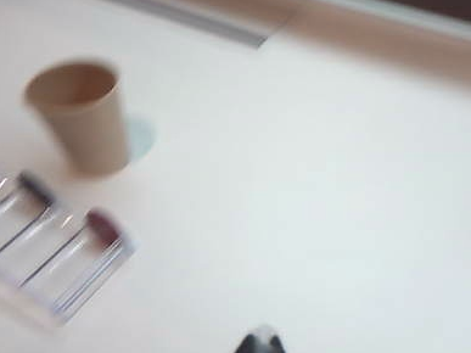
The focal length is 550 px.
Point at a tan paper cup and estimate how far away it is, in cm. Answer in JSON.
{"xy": [76, 95], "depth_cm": 50.8}
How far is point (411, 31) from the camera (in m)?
0.702
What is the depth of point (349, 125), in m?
0.566
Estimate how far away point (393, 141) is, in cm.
55.0
